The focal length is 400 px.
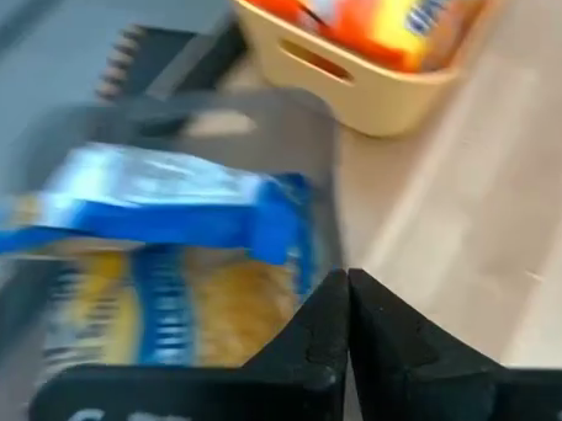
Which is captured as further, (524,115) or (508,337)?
(524,115)

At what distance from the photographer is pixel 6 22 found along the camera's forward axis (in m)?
1.389

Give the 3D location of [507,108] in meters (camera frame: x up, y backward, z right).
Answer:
(0.073, -0.277, 0.163)

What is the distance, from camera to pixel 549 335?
0.717ft

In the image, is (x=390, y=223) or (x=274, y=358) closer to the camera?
(x=274, y=358)

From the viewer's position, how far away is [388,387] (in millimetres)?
65

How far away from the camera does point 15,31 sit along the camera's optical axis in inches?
54.10

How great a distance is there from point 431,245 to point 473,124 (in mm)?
98

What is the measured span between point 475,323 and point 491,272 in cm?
3.3

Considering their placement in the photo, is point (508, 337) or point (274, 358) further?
point (508, 337)

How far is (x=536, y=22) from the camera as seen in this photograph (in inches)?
12.05

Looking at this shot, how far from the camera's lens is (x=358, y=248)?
24.4cm

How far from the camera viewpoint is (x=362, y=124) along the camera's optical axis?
0.840 ft

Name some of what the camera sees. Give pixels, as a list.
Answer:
- blue packet (155, 217)

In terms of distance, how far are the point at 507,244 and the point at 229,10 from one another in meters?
0.246

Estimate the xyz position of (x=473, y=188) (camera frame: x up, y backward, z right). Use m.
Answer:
(0.014, -0.255, 0.127)

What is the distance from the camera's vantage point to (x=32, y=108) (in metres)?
1.256

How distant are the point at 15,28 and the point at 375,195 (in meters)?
1.581
